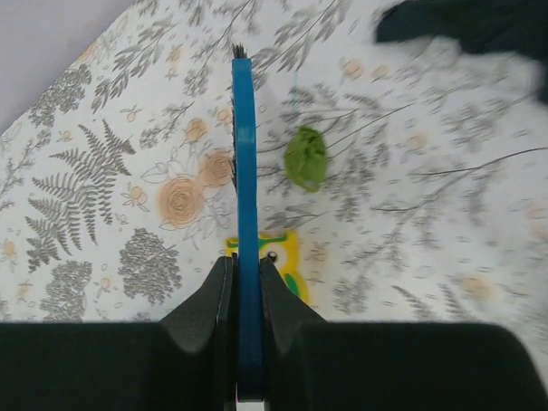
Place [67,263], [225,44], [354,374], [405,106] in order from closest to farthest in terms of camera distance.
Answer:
[354,374], [405,106], [225,44], [67,263]

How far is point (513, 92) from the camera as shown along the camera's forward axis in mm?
242

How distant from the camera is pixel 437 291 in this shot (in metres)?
0.244

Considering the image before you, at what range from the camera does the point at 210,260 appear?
0.293 metres

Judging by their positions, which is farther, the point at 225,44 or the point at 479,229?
the point at 225,44

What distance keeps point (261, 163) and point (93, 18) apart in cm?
21.2

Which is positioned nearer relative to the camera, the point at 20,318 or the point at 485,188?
the point at 485,188

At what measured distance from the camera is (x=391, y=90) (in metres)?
0.265

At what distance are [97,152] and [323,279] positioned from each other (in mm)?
226

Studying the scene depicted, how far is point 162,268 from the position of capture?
0.306 metres

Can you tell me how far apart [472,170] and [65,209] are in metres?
0.327

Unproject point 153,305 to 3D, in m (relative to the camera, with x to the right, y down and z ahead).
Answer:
(-0.096, 0.080, 0.305)

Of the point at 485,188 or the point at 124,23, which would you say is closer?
the point at 485,188

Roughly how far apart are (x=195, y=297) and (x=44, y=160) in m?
0.332

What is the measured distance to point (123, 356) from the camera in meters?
0.032

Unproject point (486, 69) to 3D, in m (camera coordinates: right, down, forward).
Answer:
(0.132, -0.084, 0.248)

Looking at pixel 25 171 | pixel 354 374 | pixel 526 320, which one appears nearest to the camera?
pixel 354 374

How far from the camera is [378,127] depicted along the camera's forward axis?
0.265 m

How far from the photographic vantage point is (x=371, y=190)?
0.262 m

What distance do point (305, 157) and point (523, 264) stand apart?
0.467 feet

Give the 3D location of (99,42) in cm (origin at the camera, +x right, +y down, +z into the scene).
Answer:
(-16.0, -15.0, 34.9)

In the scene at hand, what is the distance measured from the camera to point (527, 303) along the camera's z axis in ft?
0.749

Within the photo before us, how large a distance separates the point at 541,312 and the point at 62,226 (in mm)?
366
